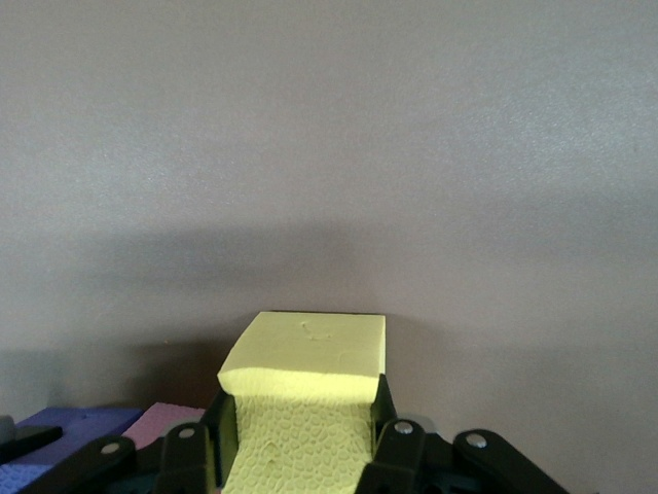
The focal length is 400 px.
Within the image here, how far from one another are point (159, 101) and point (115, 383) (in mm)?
151

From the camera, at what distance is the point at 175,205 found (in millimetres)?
197

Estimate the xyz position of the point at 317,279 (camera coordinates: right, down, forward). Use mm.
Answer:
(-7, 15, 193)

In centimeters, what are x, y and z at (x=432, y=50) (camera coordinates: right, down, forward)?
(4.5, -8.7, 17.5)

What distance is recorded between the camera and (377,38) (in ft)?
0.580

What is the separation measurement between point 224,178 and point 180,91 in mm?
47

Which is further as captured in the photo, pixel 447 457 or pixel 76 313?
pixel 76 313

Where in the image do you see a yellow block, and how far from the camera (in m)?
(305, 397), 0.132 m

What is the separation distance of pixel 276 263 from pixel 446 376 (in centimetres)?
9.9

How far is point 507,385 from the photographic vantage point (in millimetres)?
190

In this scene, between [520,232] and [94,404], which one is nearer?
[520,232]

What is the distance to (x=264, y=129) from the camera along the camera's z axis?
0.615 ft

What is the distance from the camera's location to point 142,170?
0.197m

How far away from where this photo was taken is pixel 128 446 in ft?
0.352

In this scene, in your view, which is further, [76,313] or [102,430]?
[76,313]

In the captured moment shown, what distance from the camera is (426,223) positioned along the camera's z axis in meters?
0.184

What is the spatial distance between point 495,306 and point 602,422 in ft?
0.249

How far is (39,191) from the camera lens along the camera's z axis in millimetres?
206
